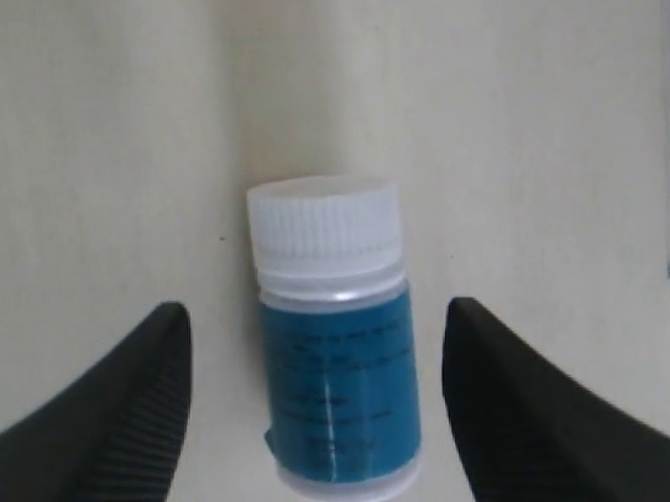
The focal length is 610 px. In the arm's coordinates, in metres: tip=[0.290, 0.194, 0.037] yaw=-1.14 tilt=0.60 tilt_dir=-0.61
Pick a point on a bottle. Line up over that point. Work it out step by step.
Bottle: pixel (338, 380)
Where the gripper would land: (277, 317)
Offset right in the picture ~ 0.010 m
Offset up in the picture ~ -0.014 m
Picture right, in the arm's axes = (cos(yaw), sin(yaw)) = (cos(-1.14), sin(-1.14)) = (0.418, -0.909)
Picture up, in the arm's axes = (-sin(yaw), cos(yaw)) = (0.909, 0.418)
Move = offset right * picture right + offset up * picture up = 0.010 * (0.418, -0.909) + (-0.014) * (0.909, 0.418) = (-0.009, -0.015) m
Goal = tip + move = (0.290, 0.194) + (-0.009, -0.015) = (0.281, 0.179) m
Distance to move = sqrt((-0.009)**2 + (-0.015)**2) = 0.017 m
Already lined up (within 0.02 m)? 0.017 < 0.02, so yes
